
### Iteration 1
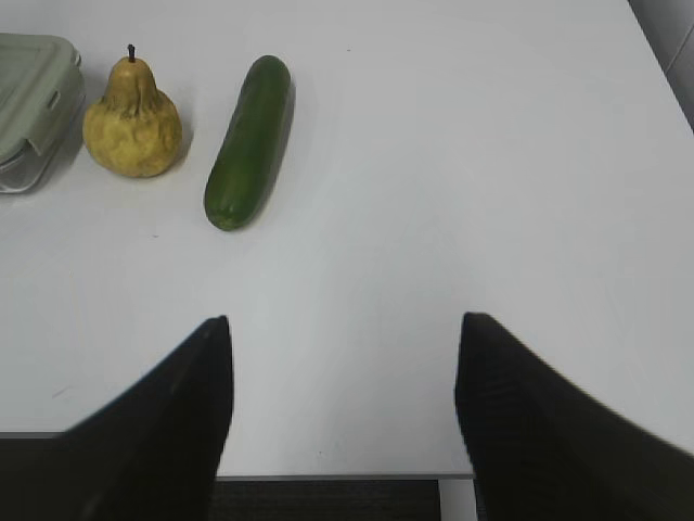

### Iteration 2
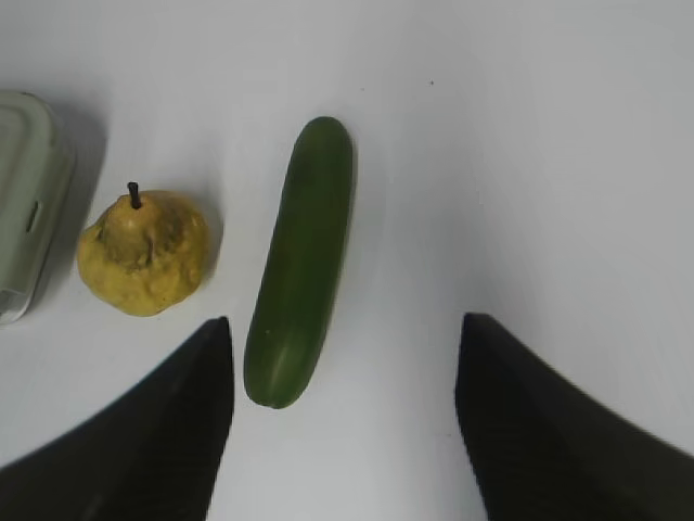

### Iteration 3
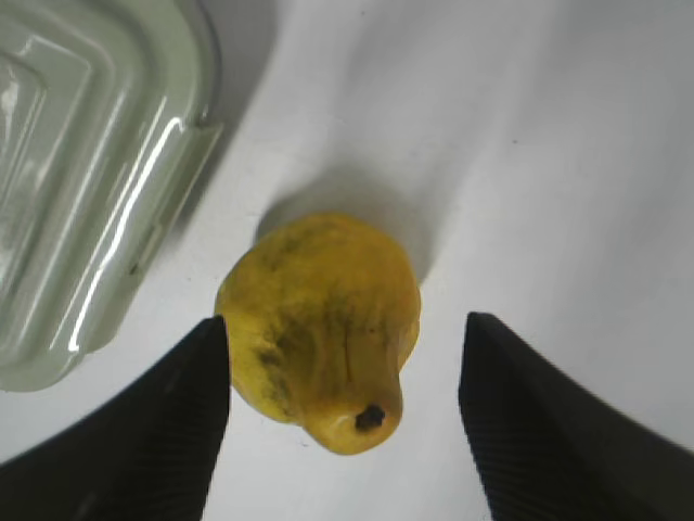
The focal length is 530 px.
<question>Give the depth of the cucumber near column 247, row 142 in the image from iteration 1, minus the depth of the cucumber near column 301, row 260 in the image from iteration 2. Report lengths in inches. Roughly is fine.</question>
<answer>4 inches</answer>
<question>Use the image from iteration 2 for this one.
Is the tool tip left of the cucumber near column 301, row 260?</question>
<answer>No</answer>
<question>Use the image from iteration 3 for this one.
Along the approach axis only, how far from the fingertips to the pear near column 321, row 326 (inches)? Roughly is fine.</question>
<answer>1 inch</answer>
